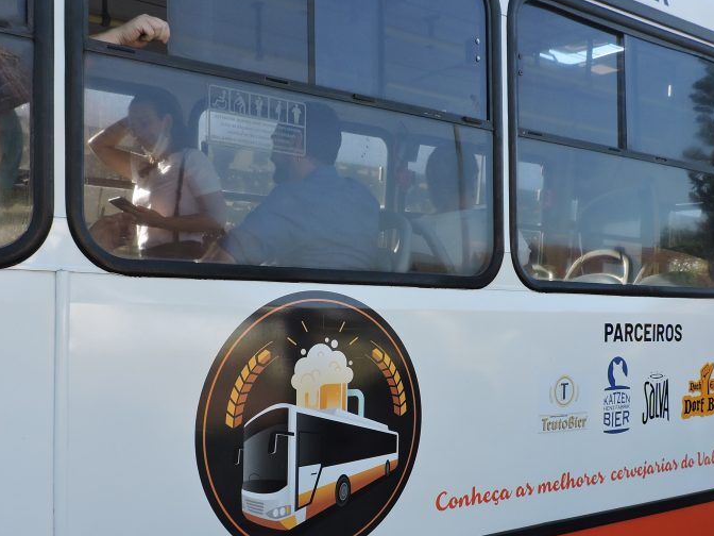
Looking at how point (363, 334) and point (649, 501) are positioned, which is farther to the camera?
point (649, 501)

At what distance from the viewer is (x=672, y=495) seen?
3.84 meters

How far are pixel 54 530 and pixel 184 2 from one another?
1.37 m

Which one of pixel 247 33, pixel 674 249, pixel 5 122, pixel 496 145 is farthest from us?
pixel 674 249

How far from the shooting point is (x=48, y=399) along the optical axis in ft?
7.28

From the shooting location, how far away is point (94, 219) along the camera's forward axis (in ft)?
7.72

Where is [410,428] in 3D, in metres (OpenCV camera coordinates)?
(0.16, 0.49, 2.90)

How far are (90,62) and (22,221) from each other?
43 cm

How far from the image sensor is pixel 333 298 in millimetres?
2753

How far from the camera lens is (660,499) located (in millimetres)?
3781

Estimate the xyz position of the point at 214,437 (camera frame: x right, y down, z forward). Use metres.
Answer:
(-0.37, 0.44, 2.48)

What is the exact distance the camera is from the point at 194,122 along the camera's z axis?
2571mm

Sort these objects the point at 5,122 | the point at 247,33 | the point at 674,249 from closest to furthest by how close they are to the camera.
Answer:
the point at 5,122
the point at 247,33
the point at 674,249

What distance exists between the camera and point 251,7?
106 inches

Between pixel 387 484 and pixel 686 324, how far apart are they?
170 cm

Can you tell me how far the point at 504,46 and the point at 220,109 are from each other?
117cm

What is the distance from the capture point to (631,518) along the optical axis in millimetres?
3663

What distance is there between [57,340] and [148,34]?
815 millimetres

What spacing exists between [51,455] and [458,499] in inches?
53.6

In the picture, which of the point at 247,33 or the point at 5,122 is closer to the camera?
the point at 5,122

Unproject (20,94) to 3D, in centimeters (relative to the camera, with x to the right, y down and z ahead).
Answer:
(-78, -40, 228)

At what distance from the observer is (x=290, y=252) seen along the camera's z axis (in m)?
2.71

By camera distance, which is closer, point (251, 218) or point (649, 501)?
point (251, 218)
